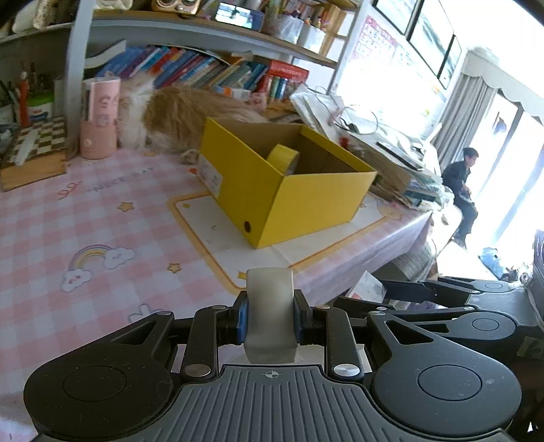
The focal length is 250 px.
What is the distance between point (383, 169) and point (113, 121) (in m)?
0.709

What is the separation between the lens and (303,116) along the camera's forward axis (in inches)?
27.97

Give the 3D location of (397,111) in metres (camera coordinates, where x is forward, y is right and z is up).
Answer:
(1.891, 1.112, 1.101)

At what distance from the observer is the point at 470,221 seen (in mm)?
2365

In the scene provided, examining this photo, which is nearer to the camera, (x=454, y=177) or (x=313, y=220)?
(x=313, y=220)

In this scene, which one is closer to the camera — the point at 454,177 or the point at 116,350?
the point at 116,350

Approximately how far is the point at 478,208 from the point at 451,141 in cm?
105.5

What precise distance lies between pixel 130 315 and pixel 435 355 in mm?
252

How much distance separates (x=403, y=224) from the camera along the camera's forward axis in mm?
569

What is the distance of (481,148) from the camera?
100.92 inches

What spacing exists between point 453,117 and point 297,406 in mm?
3973

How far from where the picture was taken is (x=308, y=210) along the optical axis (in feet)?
1.170

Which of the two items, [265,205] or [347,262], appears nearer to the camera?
[265,205]

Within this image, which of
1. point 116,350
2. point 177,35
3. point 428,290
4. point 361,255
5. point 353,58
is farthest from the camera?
point 353,58

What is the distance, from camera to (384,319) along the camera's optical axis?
8.6 cm

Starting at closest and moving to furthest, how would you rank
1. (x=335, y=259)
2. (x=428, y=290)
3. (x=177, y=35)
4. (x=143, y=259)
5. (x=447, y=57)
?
(x=428, y=290)
(x=143, y=259)
(x=335, y=259)
(x=177, y=35)
(x=447, y=57)

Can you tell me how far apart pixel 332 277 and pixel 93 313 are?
0.325 meters

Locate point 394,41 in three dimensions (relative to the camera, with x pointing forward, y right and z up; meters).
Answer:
(1.283, 0.870, 1.385)

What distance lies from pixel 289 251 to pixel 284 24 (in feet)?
2.365

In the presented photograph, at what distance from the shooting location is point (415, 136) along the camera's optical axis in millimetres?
2415

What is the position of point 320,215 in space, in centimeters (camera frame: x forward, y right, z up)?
(39.1, 7.4, 2.9)

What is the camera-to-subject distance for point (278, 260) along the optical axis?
0.344m

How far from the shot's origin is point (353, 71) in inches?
51.51
